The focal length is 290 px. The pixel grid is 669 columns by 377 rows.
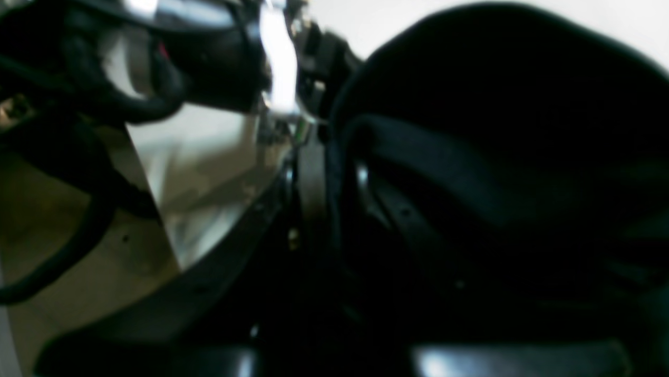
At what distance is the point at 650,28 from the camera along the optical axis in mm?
212

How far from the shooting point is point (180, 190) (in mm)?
228

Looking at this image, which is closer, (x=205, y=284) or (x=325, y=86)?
(x=205, y=284)

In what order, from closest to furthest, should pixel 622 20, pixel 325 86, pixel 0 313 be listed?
1. pixel 325 86
2. pixel 622 20
3. pixel 0 313

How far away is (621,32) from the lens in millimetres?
214

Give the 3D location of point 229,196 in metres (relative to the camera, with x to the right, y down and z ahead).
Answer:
(-0.080, 0.006, 0.221)

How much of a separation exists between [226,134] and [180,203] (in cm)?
6.6

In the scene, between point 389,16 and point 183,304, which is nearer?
point 183,304

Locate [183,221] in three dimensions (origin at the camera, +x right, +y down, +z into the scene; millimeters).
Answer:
(-115, 25, 220)

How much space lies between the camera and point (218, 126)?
24.2cm

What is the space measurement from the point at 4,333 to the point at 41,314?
0.147 m

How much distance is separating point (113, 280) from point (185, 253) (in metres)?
1.160

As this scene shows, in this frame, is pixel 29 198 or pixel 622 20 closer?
pixel 622 20

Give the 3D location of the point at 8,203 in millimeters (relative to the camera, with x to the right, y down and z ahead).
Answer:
(-1371, 63, 1192)

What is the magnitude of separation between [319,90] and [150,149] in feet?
0.580

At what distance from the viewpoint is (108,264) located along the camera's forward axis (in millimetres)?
1093

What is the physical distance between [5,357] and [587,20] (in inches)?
69.35

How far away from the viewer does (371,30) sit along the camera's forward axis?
0.799 ft

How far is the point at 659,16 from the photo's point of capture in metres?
0.215

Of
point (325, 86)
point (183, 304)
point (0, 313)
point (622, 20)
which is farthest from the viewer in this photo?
point (0, 313)

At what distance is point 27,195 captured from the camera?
119.2 cm

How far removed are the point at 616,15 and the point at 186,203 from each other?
365 millimetres

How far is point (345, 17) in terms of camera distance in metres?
0.252
